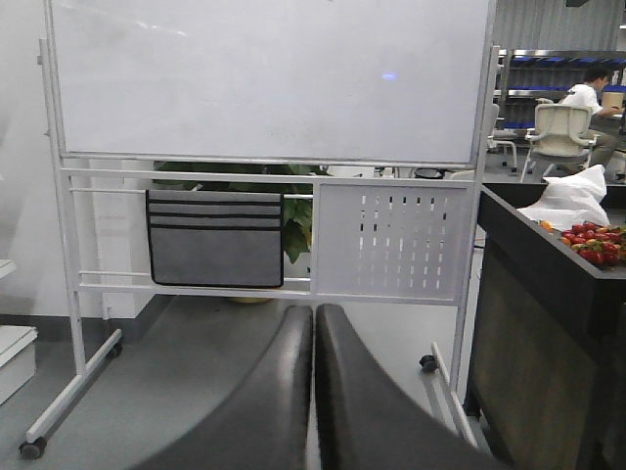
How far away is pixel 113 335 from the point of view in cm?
184.3

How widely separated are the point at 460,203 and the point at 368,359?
133.0 centimetres

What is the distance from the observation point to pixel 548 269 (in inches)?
37.90

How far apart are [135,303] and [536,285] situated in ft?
4.88

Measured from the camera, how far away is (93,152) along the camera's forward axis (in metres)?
1.37

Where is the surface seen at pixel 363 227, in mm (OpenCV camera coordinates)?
(153, 20, 1394)

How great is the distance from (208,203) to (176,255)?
7.55 inches

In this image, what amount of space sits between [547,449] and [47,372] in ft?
5.36

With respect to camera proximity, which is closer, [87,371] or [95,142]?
[95,142]

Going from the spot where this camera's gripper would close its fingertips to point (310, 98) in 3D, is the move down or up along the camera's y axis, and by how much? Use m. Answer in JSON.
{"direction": "up", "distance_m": 0.359}

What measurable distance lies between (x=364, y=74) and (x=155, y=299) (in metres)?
1.38

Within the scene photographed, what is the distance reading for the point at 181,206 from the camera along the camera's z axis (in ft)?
4.57

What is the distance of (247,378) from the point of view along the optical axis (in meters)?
0.08

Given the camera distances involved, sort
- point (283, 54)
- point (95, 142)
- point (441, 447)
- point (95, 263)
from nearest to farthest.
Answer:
point (441, 447) → point (283, 54) → point (95, 142) → point (95, 263)

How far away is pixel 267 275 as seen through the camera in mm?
1445

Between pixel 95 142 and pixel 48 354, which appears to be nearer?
pixel 95 142

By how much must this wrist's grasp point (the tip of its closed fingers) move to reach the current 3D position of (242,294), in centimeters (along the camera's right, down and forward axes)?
(-20.6, 19.1, 133.6)

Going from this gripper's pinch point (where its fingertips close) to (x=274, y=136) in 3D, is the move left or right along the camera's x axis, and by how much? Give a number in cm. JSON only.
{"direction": "left", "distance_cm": 10.0}

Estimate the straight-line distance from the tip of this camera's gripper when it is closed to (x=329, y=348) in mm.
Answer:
27

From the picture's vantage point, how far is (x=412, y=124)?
1.30 metres

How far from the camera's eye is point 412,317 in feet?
7.24

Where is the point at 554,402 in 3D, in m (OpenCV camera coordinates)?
(0.494, 0.369, 0.986)

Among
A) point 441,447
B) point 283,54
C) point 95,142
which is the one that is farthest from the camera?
point 95,142

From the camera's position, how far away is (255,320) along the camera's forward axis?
216.3 centimetres

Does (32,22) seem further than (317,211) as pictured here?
Yes

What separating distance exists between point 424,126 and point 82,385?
4.487 ft

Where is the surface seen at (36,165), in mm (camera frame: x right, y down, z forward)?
(-977, -197, 1743)
